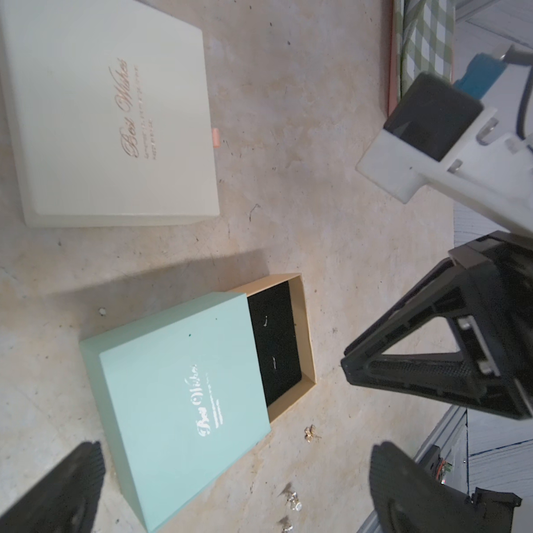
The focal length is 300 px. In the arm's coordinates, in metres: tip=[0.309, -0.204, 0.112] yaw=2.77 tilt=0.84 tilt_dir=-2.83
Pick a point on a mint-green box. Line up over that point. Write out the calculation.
Mint-green box: at (174, 376)
Going straight down, the gripper lands at: (142, 398)
Offset right in the image ≈ 0.018 m
Offset up in the image ≈ 0.007 m
Image right, in the arm's axes = (cos(yaw), sin(yaw)) = (cos(2.77), sin(2.77)) = (-0.932, 0.363)
Image up, in the arm's axes = (-sin(yaw), cos(yaw)) = (-0.363, -0.932)
Move = offset right × image right + offset up × image up = 0.018 × (-0.932, 0.363) + 0.007 × (-0.363, -0.932) = (-0.019, 0.000) m
Goal = tip + move = (0.309, -0.204) + (-0.019, 0.000) = (0.290, -0.204) m
Length of the move = √((-0.019)² + 0.000²) = 0.019 m
Lined up to begin with (within 0.02 m)? 0.019 < 0.02, so yes
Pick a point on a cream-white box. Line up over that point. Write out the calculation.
Cream-white box: at (103, 63)
Going straight down, the gripper lands at: (142, 398)
Offset right in the image ≈ -0.019 m
Offset up in the image ≈ 0.142 m
Image right, in the arm's axes = (cos(yaw), sin(yaw)) = (cos(2.77), sin(2.77)) = (-0.932, 0.363)
Image up, in the arm's axes = (-sin(yaw), cos(yaw)) = (-0.363, -0.932)
Move = offset right × image right + offset up × image up = -0.019 × (-0.932, 0.363) + 0.142 × (-0.363, -0.932) = (-0.034, -0.139) m
Goal = tip + move = (0.309, -0.204) + (-0.034, -0.139) = (0.275, -0.343) m
Length of the move = √((-0.034)² + (-0.139)²) = 0.143 m
Lined up to begin with (within 0.02 m)? 0.143 ≥ 0.02, so no
